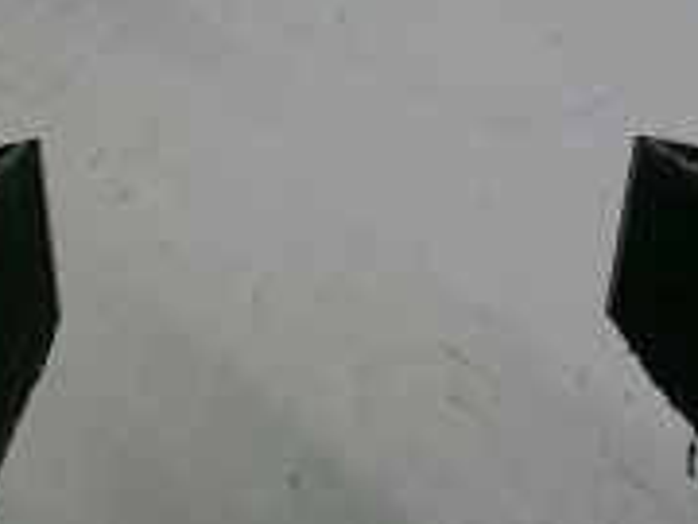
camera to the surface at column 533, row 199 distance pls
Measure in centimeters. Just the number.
20
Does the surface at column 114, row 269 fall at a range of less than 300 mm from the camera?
yes
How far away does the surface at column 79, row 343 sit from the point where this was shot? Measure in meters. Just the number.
0.17
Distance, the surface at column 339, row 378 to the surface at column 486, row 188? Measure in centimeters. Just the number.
6
